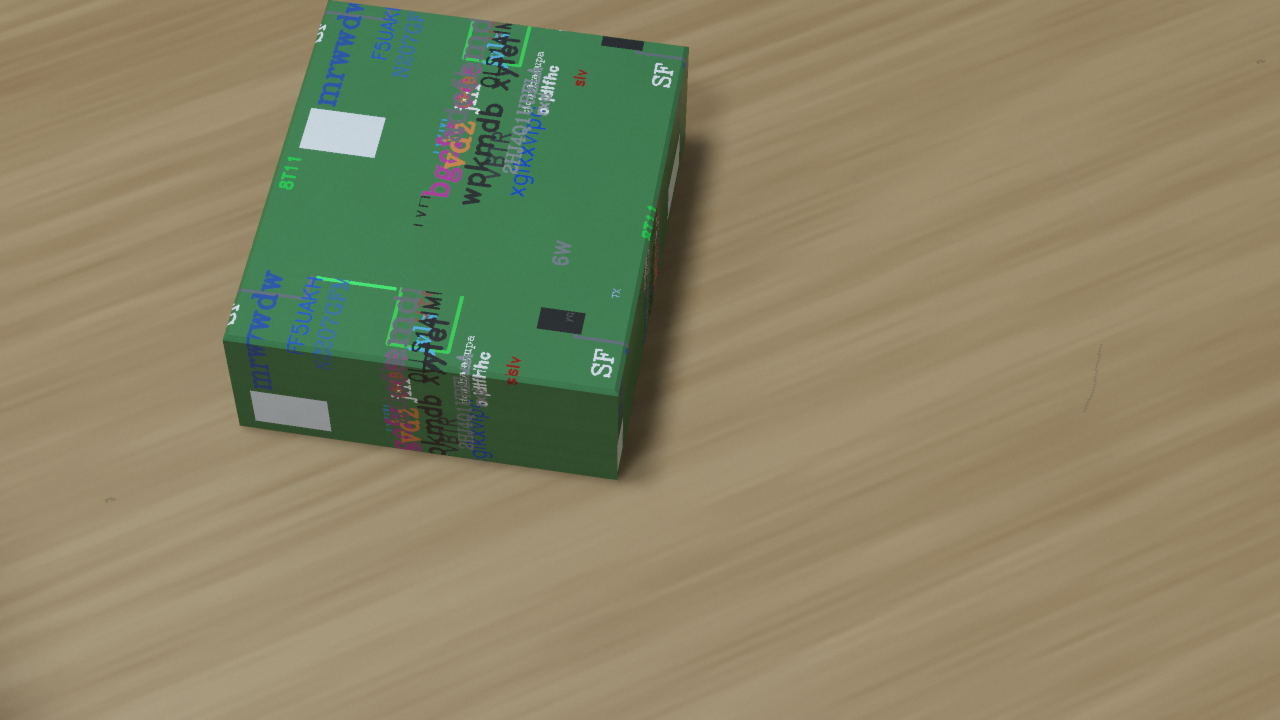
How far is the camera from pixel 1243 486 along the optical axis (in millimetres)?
489

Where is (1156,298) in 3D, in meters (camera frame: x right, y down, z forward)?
(0.100, -0.012, 0.514)

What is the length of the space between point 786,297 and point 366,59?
93mm

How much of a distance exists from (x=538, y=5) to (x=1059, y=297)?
12.7 centimetres

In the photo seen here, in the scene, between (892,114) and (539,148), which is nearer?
(539,148)

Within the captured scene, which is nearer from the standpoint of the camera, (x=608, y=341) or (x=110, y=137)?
(x=608, y=341)

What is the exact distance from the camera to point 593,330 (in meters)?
0.47

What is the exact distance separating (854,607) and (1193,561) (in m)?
0.06

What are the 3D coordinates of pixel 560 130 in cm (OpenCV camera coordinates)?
(-1.5, -4.3, 49.8)

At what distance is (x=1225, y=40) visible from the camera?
552mm

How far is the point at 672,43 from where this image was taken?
0.55 meters

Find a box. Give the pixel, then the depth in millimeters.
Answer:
(462, 240), 483 millimeters

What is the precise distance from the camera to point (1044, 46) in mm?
551

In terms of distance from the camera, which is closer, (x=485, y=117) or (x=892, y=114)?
(x=485, y=117)

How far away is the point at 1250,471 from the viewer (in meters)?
0.49

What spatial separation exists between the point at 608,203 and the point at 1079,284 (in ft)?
0.32

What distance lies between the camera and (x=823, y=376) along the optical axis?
19.77 inches

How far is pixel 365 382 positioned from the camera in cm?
47.4
